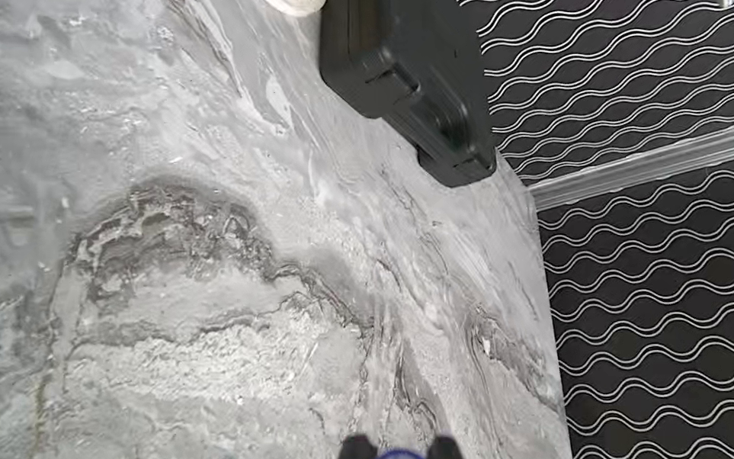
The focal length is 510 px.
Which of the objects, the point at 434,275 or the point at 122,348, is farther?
the point at 434,275

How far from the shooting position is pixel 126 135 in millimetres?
248

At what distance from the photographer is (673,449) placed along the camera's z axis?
71.1 centimetres

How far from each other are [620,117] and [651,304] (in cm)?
28.2

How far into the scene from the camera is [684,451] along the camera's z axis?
702 mm

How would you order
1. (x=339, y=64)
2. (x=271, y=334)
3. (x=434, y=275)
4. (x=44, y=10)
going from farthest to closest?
(x=434, y=275) > (x=339, y=64) > (x=271, y=334) > (x=44, y=10)

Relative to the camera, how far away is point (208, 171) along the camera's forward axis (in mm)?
284

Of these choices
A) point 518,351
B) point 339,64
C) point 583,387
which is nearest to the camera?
point 339,64

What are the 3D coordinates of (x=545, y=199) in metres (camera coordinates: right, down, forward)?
(0.342, -0.057, 0.950)

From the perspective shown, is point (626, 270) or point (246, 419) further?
point (626, 270)

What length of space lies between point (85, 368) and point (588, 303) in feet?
2.650

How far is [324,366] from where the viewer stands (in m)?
0.332

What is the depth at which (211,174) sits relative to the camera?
28.7cm

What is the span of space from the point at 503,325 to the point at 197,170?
0.457m

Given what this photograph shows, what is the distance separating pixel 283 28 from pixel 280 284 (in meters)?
0.179

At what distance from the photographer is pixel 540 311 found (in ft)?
2.525

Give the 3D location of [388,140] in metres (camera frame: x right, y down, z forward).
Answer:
(0.022, -0.080, 0.476)

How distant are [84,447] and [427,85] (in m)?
0.323

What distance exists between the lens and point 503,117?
783 millimetres

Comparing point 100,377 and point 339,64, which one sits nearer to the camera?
point 100,377

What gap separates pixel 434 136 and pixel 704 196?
60.2 cm

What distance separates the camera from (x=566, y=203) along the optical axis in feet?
3.094

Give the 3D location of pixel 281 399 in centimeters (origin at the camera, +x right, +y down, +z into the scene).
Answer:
(-4.6, 8.6, 29.8)
